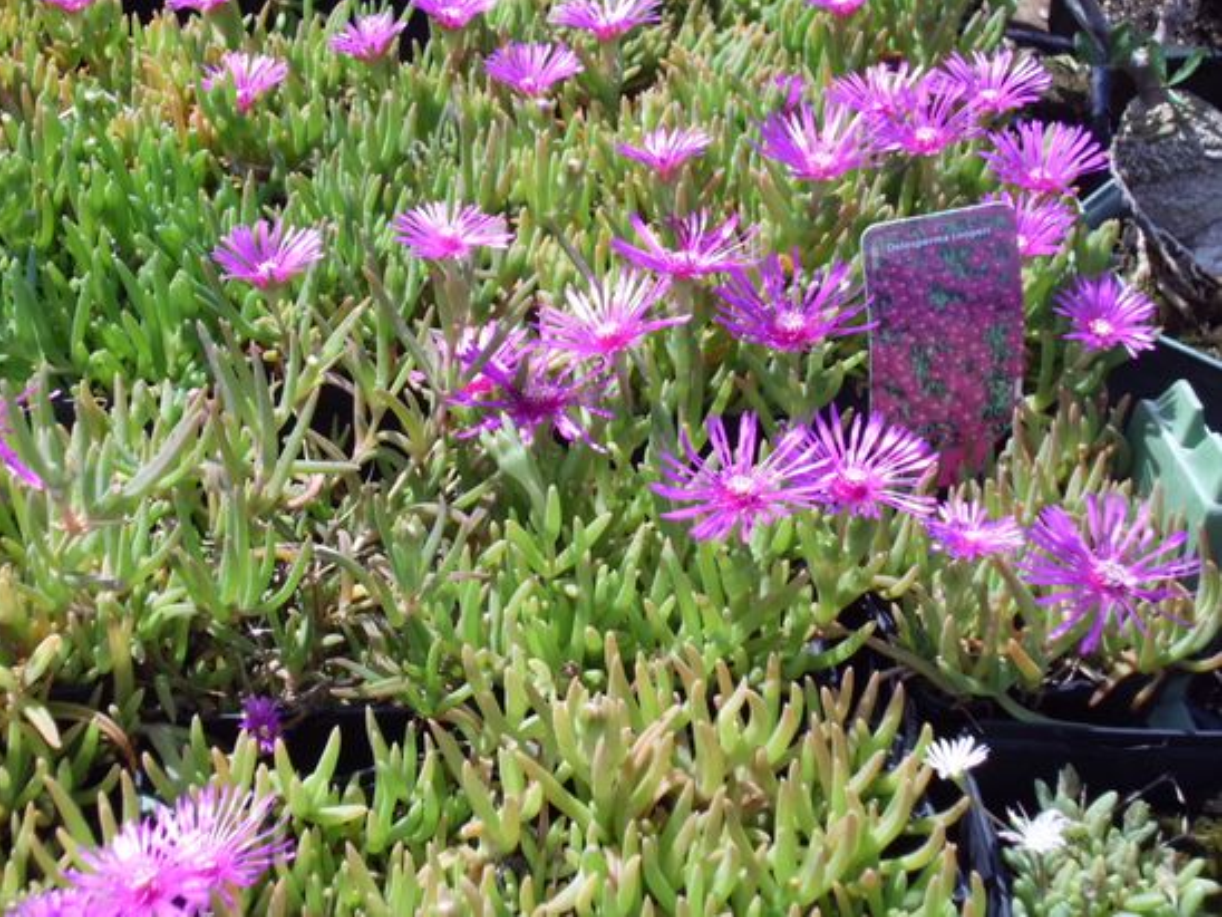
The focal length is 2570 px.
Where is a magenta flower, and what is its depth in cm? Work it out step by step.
Location: (736, 480)
Edges: (654, 491), (815, 467)
Span in pixels = sqrt((815 - 654)^2 + (491 - 467)^2) = 163 px
Physical span: about 4.7 cm
Depth = focal length * physical span / span in pixels = 2570 * 4.7 / 163 = 74.1 cm
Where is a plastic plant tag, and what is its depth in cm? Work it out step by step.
Location: (946, 329)
Edges: (939, 215), (953, 480)
Span in pixels = sqrt((953 - 939)^2 + (480 - 215)^2) = 265 px
Physical span: about 8.3 cm
Depth = focal length * physical span / span in pixels = 2570 * 8.3 / 265 = 80.5 cm
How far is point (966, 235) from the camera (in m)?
0.80
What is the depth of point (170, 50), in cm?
107.2
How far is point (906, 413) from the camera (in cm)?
80.8
